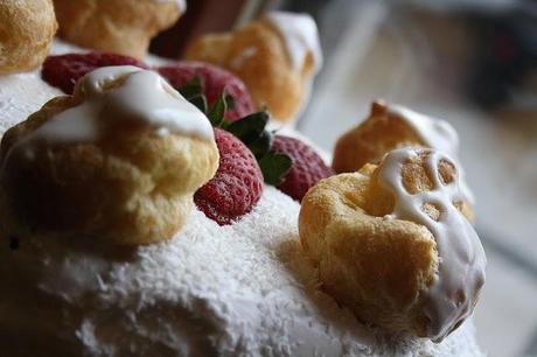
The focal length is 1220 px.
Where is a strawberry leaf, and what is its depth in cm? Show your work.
Pixel: (249, 127)
Edges: (231, 133), (267, 119)
Apparent size = √((267 − 231)² + (133 − 119)²) = 39 px
Physical size ≈ 1.1 cm
Distance = focal length × physical size / apparent size = 1220 × 1.1 / 39 = 34.4 cm
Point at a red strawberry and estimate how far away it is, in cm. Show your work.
Pixel: (79, 67)
Edges: (41, 75), (146, 64)
Apparent size = √((146 − 41)² + (75 − 64)²) = 106 px
Physical size ≈ 3.1 cm
Distance = focal length × physical size / apparent size = 1220 × 3.1 / 106 = 35.7 cm
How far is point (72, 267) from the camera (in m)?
0.280
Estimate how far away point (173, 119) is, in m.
0.282
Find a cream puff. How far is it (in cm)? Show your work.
Pixel: (397, 244)
Edges: (341, 174), (460, 323)
Apparent size = √((460 − 341)² + (323 − 174)²) = 191 px
Physical size ≈ 4.8 cm
Distance = focal length × physical size / apparent size = 1220 × 4.8 / 191 = 30.7 cm
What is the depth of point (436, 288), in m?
0.297
